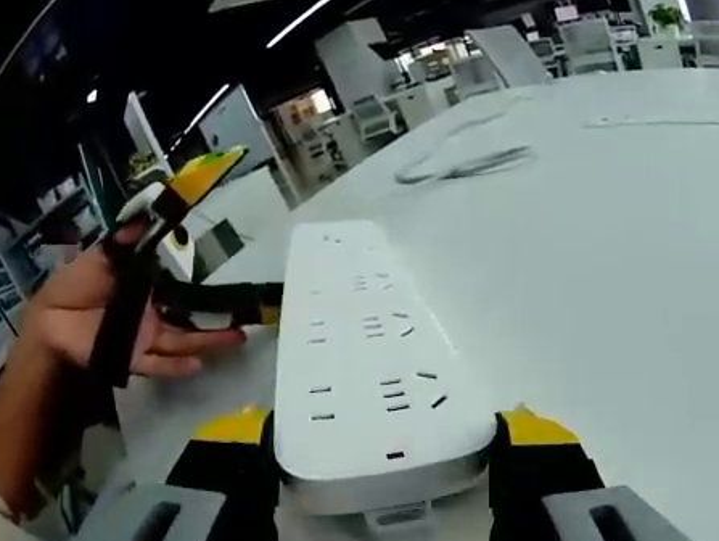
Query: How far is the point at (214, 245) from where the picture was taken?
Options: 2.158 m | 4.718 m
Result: 2.158 m
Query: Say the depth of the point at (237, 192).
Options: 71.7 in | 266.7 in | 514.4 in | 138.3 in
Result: 71.7 in
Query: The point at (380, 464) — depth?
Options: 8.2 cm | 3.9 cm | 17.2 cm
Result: 8.2 cm
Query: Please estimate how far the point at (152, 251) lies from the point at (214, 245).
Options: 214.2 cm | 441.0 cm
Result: 214.2 cm
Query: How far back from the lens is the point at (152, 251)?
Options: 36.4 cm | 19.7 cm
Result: 19.7 cm
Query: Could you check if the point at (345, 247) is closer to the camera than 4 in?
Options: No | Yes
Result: No
